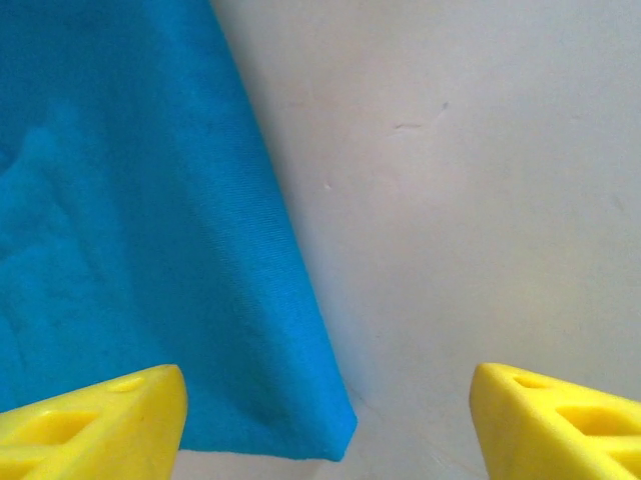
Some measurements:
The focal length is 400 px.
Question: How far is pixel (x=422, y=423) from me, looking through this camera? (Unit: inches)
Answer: 4.6 inches

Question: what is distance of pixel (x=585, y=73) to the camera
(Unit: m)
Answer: 0.082 meters

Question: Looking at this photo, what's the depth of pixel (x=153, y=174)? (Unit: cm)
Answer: 12.5 centimeters

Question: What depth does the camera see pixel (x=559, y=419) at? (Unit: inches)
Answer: 2.6 inches

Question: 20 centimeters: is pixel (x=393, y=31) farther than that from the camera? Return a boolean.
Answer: false

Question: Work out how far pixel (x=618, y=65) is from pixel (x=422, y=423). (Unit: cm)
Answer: 10.2 centimeters

